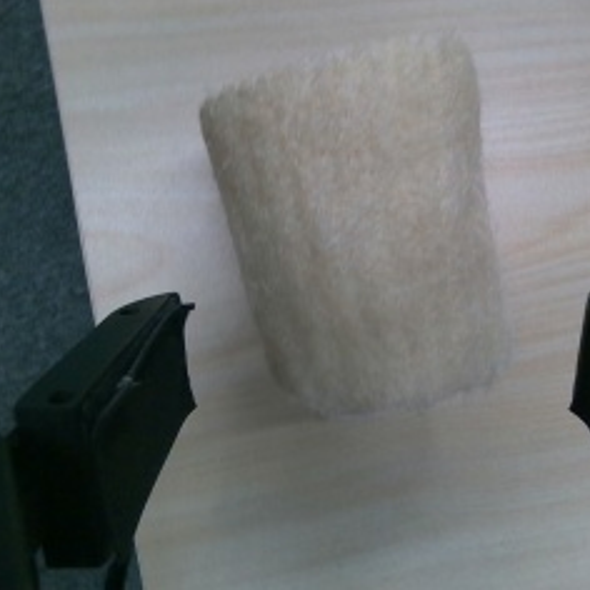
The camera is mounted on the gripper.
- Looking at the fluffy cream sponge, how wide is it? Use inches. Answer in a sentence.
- In reality, the fluffy cream sponge is 2.1 inches wide.
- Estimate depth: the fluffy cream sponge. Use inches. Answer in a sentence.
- Judging by eye, the fluffy cream sponge is 4.1 inches from the camera.
